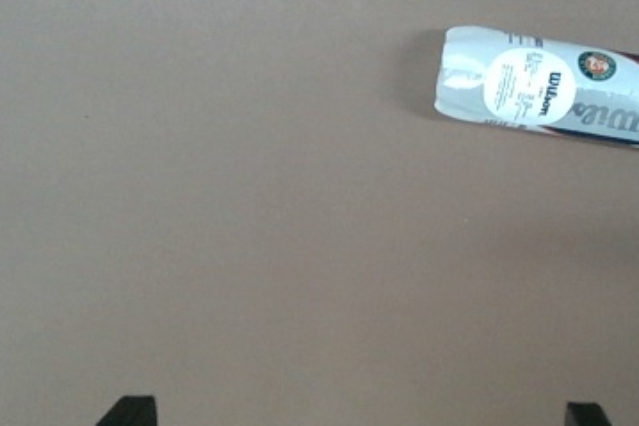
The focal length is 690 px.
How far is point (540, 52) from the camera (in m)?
0.529
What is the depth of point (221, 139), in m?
0.624
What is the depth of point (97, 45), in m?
0.610
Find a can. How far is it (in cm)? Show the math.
Location: (504, 79)
Opposite edges: (572, 135), (587, 47)
Apparent size = sqrt((587 - 572)**2 + (135 - 47)**2) = 89 px
True size ~ 6.8 cm
Depth = focal length * true size / apparent size = 690 * 6.8 / 89 = 52.7 cm
